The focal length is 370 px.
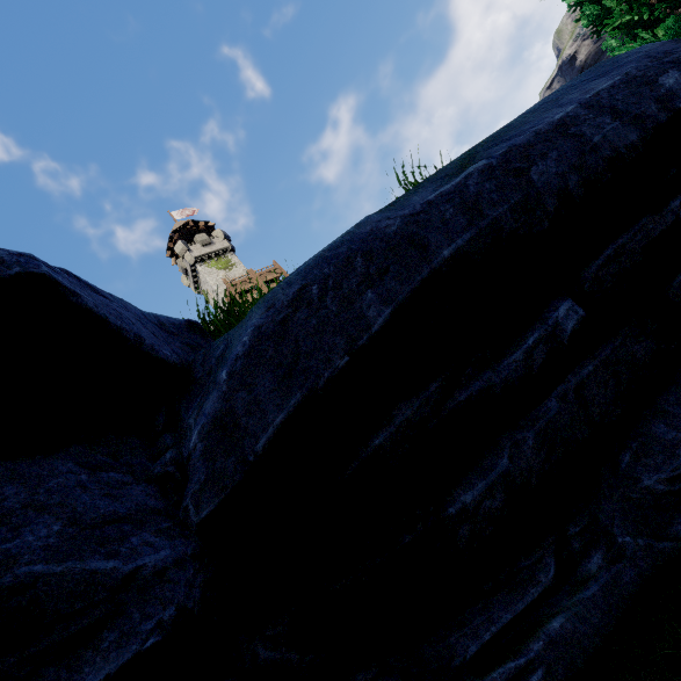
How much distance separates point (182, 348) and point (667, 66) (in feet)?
13.7

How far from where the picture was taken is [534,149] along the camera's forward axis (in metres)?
2.40

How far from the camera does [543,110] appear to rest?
2.94 metres

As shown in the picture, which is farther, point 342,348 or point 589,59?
point 589,59

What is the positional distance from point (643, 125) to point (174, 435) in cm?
363

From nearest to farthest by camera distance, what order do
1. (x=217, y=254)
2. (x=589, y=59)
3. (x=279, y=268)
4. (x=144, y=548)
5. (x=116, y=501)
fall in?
(x=144, y=548) → (x=116, y=501) → (x=279, y=268) → (x=217, y=254) → (x=589, y=59)

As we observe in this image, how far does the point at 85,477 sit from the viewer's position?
1693mm

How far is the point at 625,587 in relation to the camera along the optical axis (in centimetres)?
243

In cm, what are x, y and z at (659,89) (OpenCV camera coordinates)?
(212, -167, 253)

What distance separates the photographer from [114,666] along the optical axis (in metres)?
1.26

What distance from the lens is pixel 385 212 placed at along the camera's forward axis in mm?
2396

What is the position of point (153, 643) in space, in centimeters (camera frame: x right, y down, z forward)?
(-71, 115, 138)

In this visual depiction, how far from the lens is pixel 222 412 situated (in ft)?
6.83

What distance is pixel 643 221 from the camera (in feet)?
8.45

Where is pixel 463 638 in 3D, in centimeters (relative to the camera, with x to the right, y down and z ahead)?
(87, 211, 259)

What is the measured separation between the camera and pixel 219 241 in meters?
47.3

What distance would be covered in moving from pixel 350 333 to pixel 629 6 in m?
13.4

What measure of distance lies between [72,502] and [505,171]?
2848 mm

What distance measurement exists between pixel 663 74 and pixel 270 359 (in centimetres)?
331

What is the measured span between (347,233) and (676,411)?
2.73 meters

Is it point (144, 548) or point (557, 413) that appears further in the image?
point (557, 413)

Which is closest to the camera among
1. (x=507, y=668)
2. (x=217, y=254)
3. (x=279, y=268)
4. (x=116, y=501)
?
(x=116, y=501)

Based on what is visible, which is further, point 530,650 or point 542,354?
point 530,650
